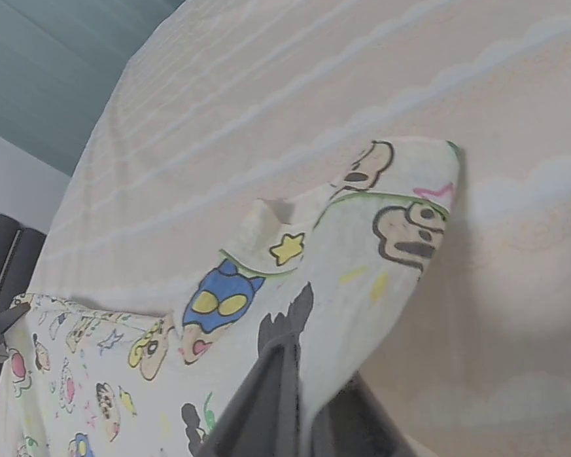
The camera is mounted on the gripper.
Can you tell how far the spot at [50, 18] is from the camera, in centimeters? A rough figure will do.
114
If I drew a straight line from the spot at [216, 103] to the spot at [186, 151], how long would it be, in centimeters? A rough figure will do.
6
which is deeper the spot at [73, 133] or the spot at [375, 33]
spot at [73, 133]
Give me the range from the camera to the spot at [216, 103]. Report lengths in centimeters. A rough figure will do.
36
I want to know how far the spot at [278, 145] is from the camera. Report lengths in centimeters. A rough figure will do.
24
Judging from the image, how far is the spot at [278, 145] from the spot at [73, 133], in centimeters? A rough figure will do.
206
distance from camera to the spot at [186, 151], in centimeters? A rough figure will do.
36
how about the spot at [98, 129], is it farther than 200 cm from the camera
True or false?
False.
